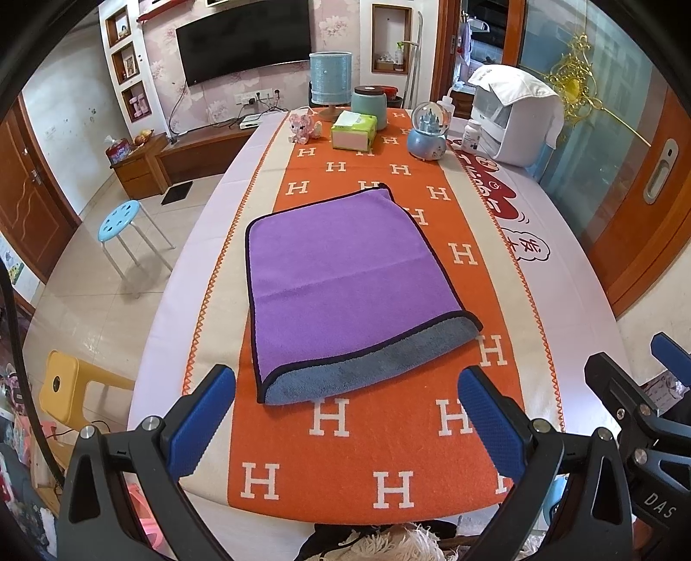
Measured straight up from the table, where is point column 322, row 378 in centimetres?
2.0 centimeters

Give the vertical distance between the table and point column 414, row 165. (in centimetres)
0.0 centimeters

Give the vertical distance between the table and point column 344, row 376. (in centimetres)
1.5 centimeters

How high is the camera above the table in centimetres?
31.6 centimeters

